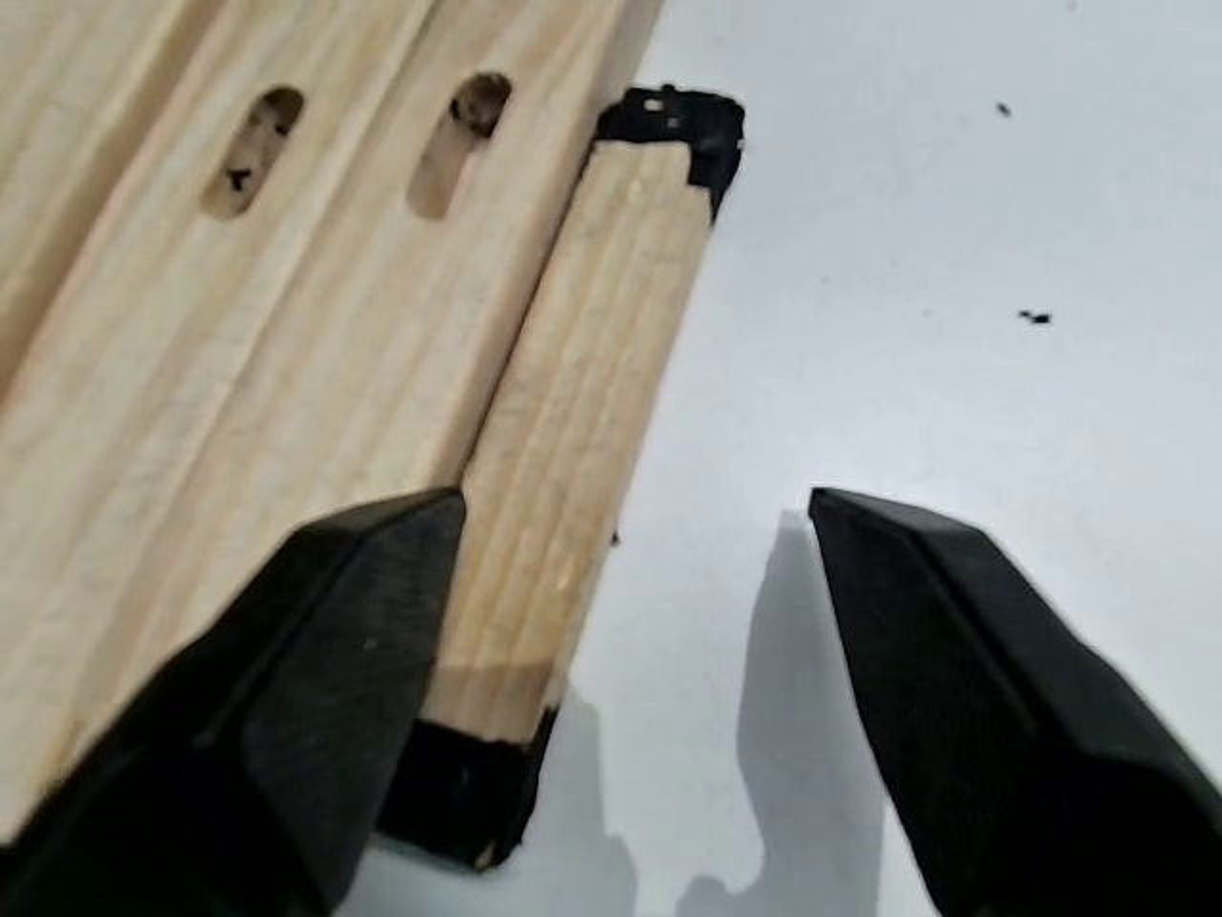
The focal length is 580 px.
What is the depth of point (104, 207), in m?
0.12
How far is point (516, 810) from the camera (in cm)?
9.3
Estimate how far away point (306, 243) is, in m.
0.11
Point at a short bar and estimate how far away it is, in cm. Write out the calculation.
Location: (571, 440)
Edges: (429, 855), (675, 87)
Span in pixels = √((675 - 429)² + (855 - 87)²) = 806 px
Physical span ≈ 15.6 cm
Depth = focal length × physical span / span in pixels = 580 × 15.6 / 806 = 11.2 cm
